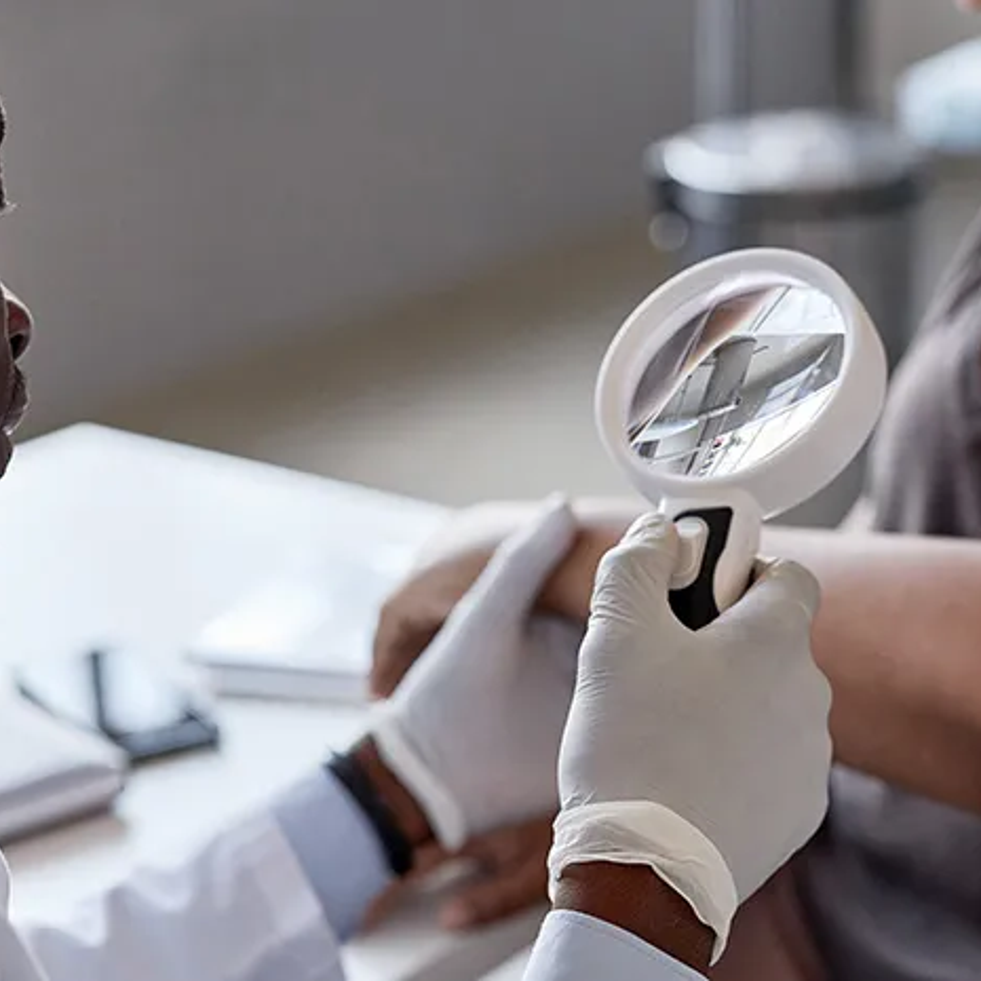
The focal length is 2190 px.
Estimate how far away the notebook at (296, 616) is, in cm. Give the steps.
Edges: (188, 660), (403, 556)
Physical size ≈ 14.3 cm
Size in the image = √((403 - 188)² + (660 - 556)²) = 239 px
Distance = focal length × physical size / size in the image = 2190 × 14.3 / 239 = 131.0 cm
